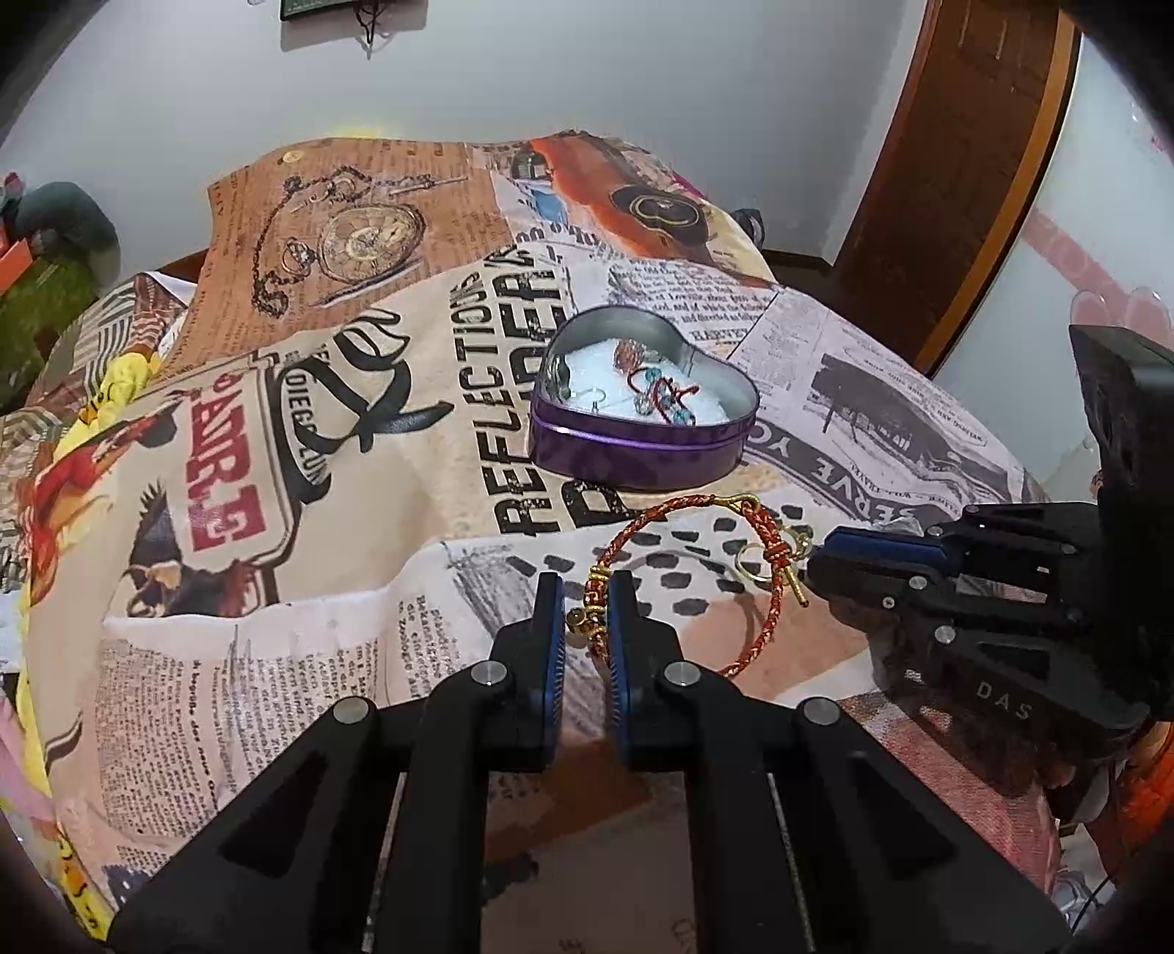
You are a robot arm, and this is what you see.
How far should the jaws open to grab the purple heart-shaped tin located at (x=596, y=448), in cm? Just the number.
9.0
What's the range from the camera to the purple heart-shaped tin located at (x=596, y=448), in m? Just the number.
0.170
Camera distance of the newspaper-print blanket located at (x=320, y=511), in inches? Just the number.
6.4
